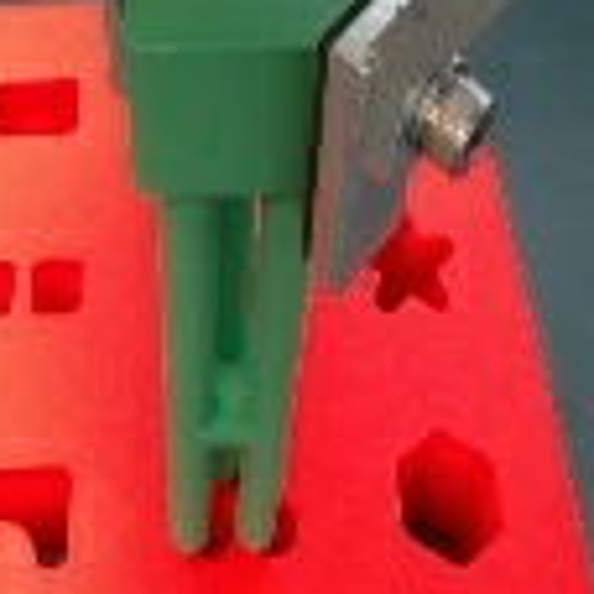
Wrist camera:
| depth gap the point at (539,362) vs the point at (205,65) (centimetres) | 17 |
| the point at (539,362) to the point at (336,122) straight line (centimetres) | 19 |
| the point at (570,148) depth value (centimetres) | 41 |
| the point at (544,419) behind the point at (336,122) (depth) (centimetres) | 16 |
